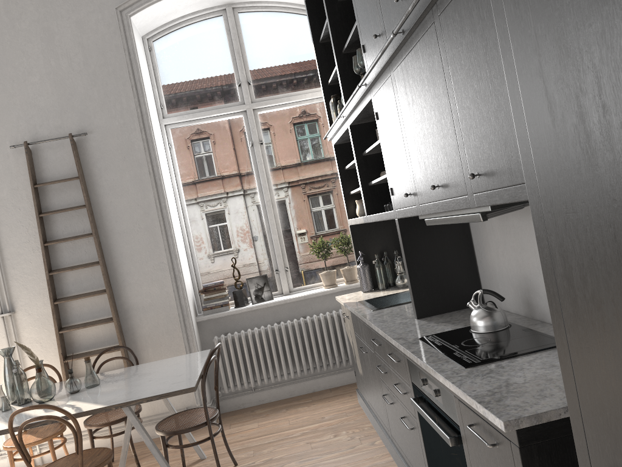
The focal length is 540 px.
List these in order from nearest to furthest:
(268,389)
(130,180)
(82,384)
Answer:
(82,384) → (130,180) → (268,389)

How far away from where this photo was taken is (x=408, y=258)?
3041 millimetres

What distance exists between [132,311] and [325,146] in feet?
8.08

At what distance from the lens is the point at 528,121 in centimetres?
110

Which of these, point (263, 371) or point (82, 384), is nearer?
point (82, 384)

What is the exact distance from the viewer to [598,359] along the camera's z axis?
3.36 feet

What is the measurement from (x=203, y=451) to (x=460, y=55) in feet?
11.9

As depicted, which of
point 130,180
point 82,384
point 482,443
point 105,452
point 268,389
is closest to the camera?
point 482,443

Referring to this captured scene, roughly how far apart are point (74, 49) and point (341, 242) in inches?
118

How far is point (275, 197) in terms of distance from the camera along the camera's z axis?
17.9 ft

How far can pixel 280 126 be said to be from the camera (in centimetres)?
546

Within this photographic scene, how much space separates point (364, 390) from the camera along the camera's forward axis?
14.1 ft

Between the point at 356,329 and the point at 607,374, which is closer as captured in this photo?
the point at 607,374

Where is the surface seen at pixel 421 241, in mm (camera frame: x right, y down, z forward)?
(627, 17, 3047)

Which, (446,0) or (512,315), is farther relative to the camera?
(512,315)

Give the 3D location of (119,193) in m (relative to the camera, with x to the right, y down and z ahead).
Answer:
(-1.71, -0.40, 4.81)

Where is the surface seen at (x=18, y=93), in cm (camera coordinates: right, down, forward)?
(-257, -126, 473)

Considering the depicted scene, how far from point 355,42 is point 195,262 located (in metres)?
2.75

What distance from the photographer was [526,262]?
98.5 inches

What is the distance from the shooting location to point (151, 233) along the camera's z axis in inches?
191

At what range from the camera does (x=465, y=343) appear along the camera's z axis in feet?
7.63

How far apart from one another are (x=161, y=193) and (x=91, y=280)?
0.98 metres

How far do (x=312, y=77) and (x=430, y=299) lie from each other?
321 cm
